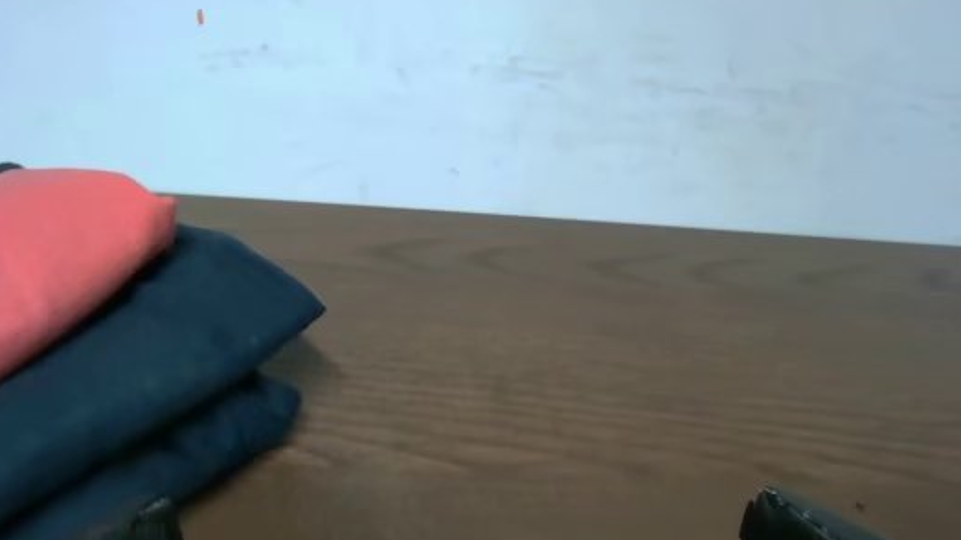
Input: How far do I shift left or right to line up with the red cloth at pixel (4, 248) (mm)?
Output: Left: 184 mm.
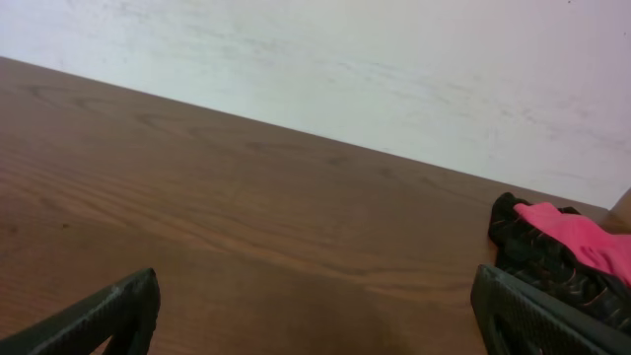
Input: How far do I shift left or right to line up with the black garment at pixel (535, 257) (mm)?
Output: Right: 290 mm.
